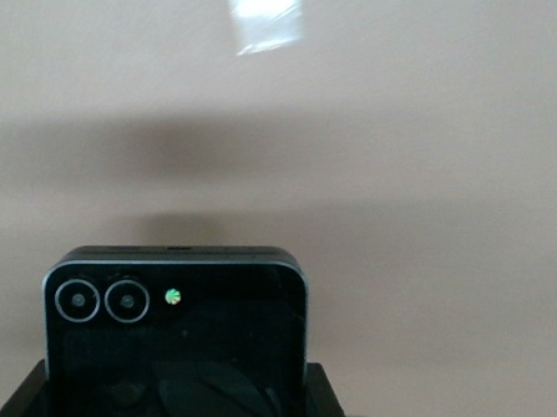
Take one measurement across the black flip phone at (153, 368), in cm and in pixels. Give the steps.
Actual size ~ 7.0 cm
Edge pixels: (47, 368), (304, 368)
Size in the image = 304 - 47 = 257 px
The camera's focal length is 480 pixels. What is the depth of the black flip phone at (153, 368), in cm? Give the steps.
Distance from the camera = focal length * actual size / size in the image = 480 * 7.0 / 257 = 13.1 cm
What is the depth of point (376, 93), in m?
0.213
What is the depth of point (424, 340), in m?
0.244
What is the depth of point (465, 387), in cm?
25.2
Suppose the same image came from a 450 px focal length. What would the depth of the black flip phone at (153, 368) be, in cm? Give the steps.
Distance from the camera = focal length * actual size / size in the image = 450 * 7.0 / 257 = 12.3 cm
